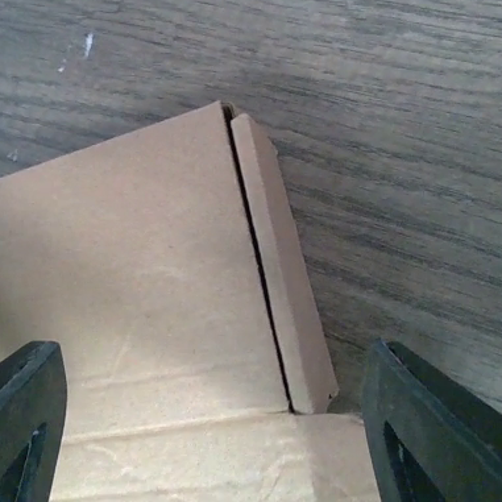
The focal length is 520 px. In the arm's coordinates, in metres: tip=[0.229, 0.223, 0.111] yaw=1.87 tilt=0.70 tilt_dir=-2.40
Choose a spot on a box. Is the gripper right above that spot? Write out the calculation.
Box: pixel (142, 251)
Going straight down, the gripper lands at: (273, 343)
Error right in the image ~ -0.039 m
Error up in the image ~ 0.026 m
Image right, in the arm's axes = (cos(yaw), sin(yaw)) = (cos(1.87), sin(1.87)) = (-0.295, 0.956)
Image up, in the arm's axes = (-sin(yaw), cos(yaw)) = (-0.956, -0.295)
Move = error right * image right + error up * image up = -0.039 * (-0.295, 0.956) + 0.026 * (-0.956, -0.295) = (-0.013, -0.045) m
New position = tip + move = (0.229, 0.223) + (-0.013, -0.045) = (0.216, 0.178) m
Length of the move = sqrt((-0.013)**2 + (-0.045)**2) = 0.047 m
Lined up (within 0.02 m)? 0.047 >= 0.02, so no
